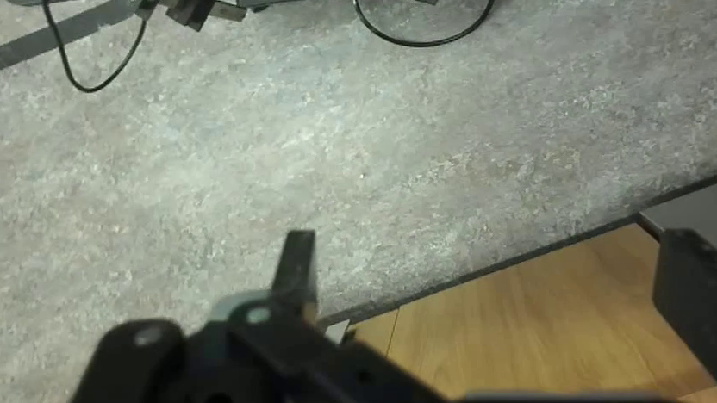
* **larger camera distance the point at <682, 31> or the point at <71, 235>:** the point at <71, 235>
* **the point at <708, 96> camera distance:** 116.2 centimeters
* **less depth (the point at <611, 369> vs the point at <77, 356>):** the point at <611, 369>
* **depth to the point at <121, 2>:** 130.8 centimeters
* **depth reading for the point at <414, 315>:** 111.9 centimeters
